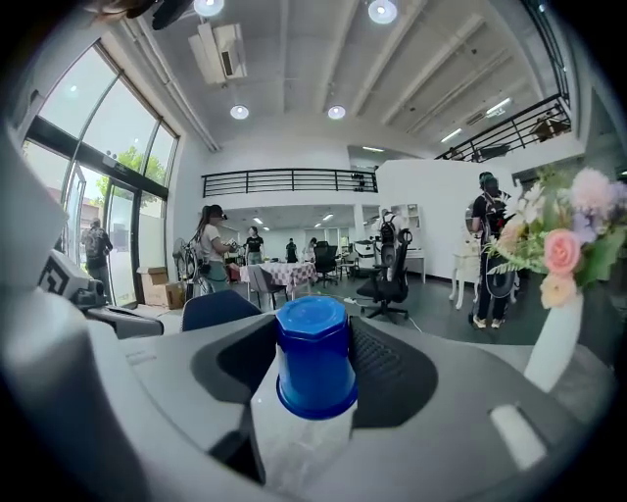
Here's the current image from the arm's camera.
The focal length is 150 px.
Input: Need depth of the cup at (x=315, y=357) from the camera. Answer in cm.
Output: ~7.7 cm.
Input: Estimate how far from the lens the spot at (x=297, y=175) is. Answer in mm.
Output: ~4646 mm.
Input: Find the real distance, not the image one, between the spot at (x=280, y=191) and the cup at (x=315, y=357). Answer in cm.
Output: ~487.2 cm.
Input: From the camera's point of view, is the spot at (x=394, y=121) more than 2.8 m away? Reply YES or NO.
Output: YES.
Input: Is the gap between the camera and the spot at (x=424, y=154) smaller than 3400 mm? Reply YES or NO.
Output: NO.
